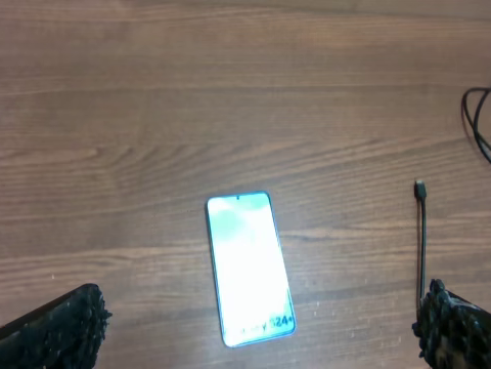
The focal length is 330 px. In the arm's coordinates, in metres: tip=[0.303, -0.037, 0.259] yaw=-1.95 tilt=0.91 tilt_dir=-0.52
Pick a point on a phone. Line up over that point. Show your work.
Phone: at (254, 298)
Going straight down, the gripper lands at: (218, 330)
Gap right in the picture ≈ 0.034 m
Gap up in the picture ≈ 0.031 m
Picture right, in the arm's axes = (cos(yaw), sin(yaw)) = (cos(-1.95), sin(-1.95)) = (-0.370, -0.929)
Picture up, in the arm's axes = (-sin(yaw), cos(yaw)) = (0.929, -0.370)
Move = gap right × picture right + gap up × picture up = 0.034 × (-0.370, -0.929) + 0.031 × (0.929, -0.370) = (0.016, -0.043) m
Target = tip + move = (0.303, -0.037) + (0.016, -0.043) = (0.319, -0.080) m
Distance to move = √(0.016² + (-0.043)²) = 0.046 m
Already lined up (within 0.02 m)? 0.046 ≥ 0.02, so no
